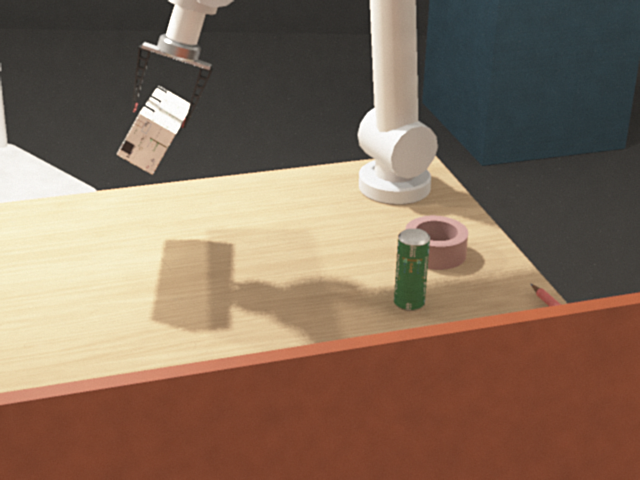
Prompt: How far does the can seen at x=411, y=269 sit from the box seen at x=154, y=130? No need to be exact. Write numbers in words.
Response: forty-eight centimetres

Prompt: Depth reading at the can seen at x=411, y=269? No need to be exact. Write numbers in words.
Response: two hundred eight centimetres

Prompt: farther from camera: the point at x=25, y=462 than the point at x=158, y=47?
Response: no

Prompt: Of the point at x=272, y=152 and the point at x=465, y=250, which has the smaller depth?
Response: the point at x=465, y=250

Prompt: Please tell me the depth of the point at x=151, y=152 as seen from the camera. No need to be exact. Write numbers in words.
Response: two hundred seven centimetres

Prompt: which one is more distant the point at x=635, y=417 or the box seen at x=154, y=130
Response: the box seen at x=154, y=130

